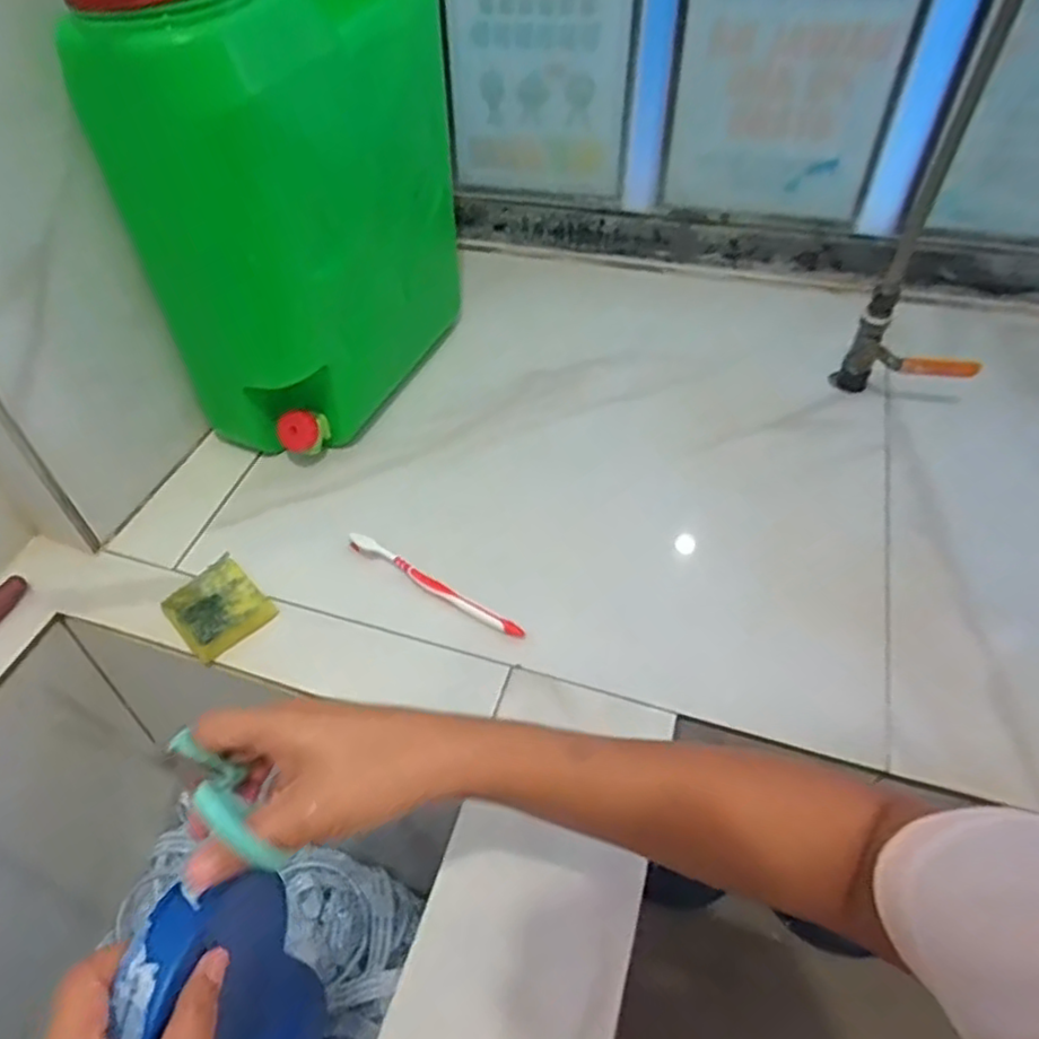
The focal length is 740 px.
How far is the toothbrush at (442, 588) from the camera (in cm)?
63.8
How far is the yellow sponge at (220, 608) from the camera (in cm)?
62.6
